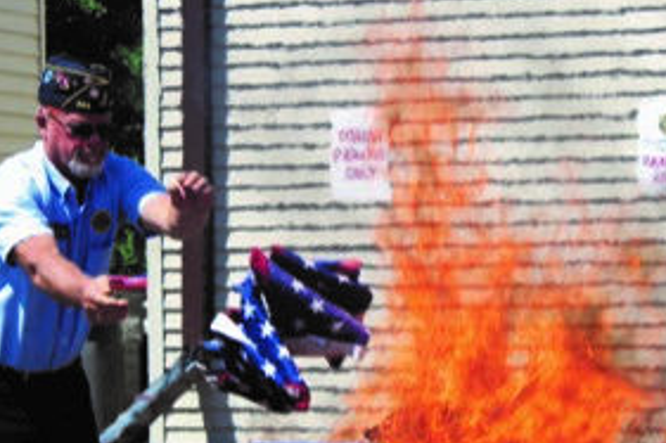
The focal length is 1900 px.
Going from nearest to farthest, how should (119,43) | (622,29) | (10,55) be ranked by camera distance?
(622,29) < (10,55) < (119,43)

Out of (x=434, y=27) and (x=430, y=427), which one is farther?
(x=434, y=27)

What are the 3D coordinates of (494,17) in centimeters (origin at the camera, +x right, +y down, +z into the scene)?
(109, -138, 1292)

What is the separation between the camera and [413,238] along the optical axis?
5.15m

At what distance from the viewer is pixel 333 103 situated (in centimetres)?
1314

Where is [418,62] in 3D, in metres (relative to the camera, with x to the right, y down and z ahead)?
(0.58, -1.07, 12.89)

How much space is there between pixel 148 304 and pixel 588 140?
3300 mm

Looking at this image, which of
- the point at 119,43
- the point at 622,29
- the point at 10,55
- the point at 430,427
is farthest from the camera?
the point at 119,43

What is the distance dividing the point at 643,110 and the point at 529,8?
1.03 metres

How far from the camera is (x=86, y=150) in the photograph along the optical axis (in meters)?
4.99

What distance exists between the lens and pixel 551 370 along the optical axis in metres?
4.20

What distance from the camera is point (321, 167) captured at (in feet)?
43.1

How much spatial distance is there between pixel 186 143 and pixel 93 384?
206 cm

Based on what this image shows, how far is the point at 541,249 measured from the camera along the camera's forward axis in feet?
41.4

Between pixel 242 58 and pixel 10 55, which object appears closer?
pixel 242 58

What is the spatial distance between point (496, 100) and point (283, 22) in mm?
1594

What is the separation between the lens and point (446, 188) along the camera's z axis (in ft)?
16.4

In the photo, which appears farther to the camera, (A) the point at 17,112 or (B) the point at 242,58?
(A) the point at 17,112

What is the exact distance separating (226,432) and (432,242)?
8.88 meters

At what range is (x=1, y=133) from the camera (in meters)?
17.0

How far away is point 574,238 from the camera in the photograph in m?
12.7

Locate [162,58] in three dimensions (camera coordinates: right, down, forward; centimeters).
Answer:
(-120, -115, 1347)

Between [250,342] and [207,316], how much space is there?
357 inches
